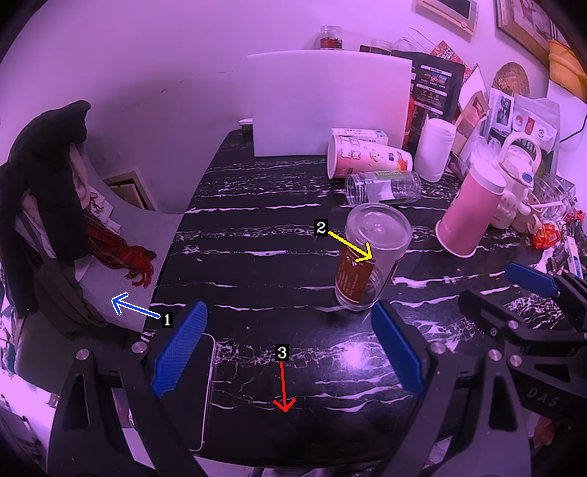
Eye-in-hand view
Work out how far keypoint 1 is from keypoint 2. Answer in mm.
~778mm
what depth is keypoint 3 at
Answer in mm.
~180mm
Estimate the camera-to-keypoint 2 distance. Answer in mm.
~174mm
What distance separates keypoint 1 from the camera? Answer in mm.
~554mm
